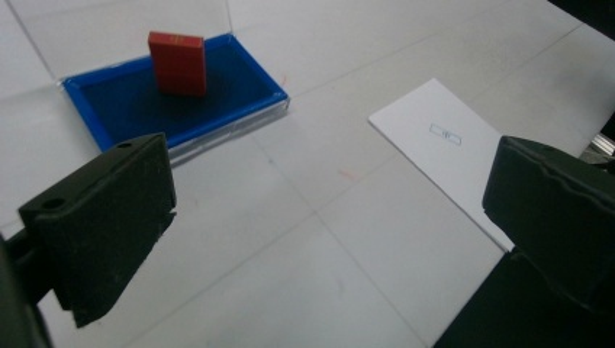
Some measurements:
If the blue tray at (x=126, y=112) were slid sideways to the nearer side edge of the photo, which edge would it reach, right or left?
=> left
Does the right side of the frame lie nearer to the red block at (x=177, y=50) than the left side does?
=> no
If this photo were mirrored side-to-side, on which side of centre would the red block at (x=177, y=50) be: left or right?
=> right
